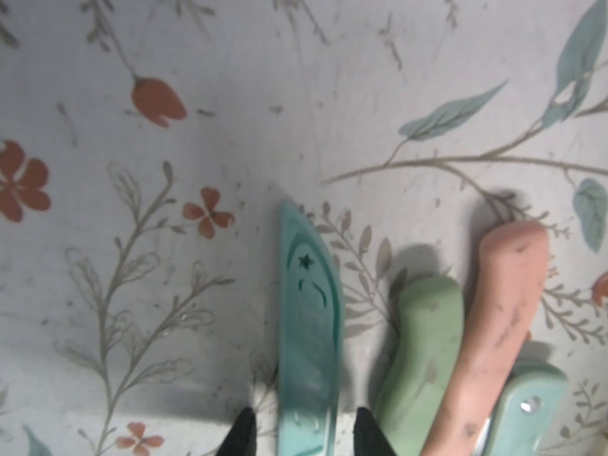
Query: what sideways move puts the gripper in line with the pink sheathed knife near 516,245?
Result: 2.2 inches to the right.
Query: How far back from the lens is the pink sheathed knife near 516,245?
Result: About 3.0 inches.
